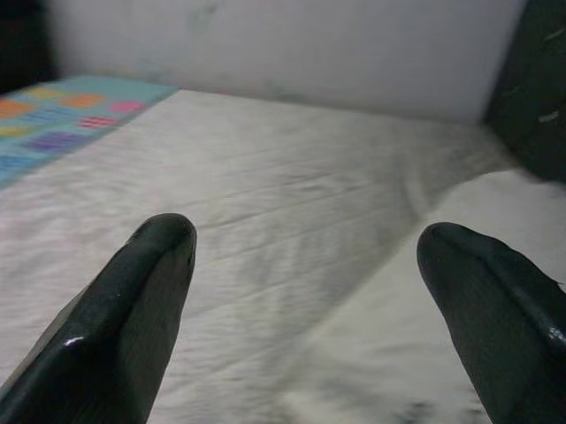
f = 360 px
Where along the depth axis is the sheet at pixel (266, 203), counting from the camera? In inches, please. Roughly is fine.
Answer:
~32 in.
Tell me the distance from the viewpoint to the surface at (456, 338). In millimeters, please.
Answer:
~88 mm.
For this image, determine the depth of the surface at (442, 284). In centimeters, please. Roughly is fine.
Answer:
~9 cm.
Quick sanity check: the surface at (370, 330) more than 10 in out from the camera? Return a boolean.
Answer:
True
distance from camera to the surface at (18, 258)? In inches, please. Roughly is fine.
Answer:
~24 in.
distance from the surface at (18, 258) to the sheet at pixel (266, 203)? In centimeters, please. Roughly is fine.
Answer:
~46 cm.
